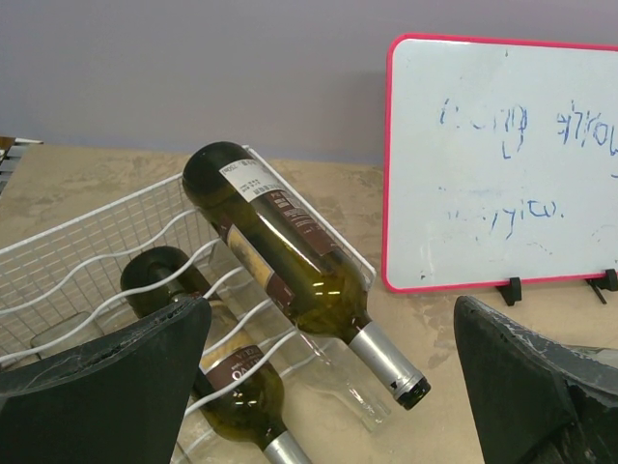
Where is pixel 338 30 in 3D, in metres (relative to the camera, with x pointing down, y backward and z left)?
(-0.249, -0.513, -0.038)

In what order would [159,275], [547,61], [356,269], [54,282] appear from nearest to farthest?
[356,269] < [159,275] < [547,61] < [54,282]

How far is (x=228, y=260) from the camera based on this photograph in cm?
52.7

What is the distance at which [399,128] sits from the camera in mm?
461

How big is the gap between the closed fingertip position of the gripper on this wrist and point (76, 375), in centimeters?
8.3

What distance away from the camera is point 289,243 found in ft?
1.13

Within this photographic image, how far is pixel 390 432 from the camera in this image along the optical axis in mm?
425

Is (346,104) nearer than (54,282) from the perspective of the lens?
No

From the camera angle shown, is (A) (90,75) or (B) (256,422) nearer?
(B) (256,422)

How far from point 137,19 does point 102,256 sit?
280mm

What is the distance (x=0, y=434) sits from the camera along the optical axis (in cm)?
6.4

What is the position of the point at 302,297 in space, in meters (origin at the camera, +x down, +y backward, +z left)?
(0.052, -0.333, 0.004)

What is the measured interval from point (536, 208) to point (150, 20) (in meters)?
0.52

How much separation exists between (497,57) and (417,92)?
0.10 m

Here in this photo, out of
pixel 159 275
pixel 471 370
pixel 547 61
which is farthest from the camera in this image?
pixel 547 61

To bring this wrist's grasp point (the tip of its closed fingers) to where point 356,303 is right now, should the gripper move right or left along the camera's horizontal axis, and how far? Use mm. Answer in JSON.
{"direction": "right", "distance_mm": 32}

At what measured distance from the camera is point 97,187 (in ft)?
1.95

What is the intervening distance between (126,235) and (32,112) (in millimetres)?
230

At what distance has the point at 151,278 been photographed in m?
0.43

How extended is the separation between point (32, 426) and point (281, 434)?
1.098ft

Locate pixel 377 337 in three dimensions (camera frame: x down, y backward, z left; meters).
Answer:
(0.084, -0.324, -0.055)

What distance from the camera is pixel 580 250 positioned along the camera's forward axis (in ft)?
1.72

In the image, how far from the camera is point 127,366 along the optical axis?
98 mm

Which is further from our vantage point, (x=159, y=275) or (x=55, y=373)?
(x=159, y=275)

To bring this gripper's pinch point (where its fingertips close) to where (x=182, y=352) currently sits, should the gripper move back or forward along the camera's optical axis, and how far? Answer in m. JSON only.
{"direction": "back", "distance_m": 0.018}

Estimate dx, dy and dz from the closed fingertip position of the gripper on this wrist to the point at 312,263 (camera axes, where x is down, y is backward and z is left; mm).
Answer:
(-1, -189, 4)

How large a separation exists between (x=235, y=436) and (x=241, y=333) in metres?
0.09
